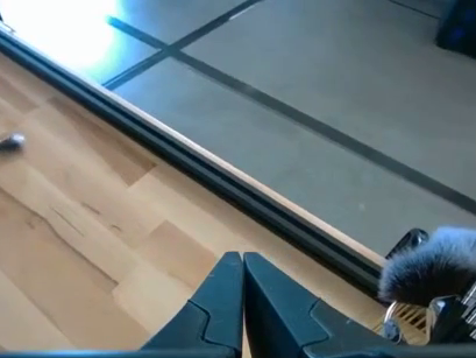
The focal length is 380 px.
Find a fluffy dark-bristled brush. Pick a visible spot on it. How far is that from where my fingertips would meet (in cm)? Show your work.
Where the fingertips would meet: pixel (249, 270), depth ≈ 10.9 cm
Fluffy dark-bristled brush: pixel (432, 272), depth ≈ 18.2 cm
Forward = object depth - fingertip depth = 18.2 - 10.9 = 7.3 cm
Right of the fingertips ≈ 9.6 cm
Down from the fingertips ≈ 1.4 cm
Straight-line distance = sqrt(forward^2 + right^2 + down^2) = sqrt(7.3^2 + 9.6^2 + 1.4^2) = 12.1 cm
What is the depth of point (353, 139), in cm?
164.9
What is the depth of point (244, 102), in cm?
177.6
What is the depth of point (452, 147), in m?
1.639
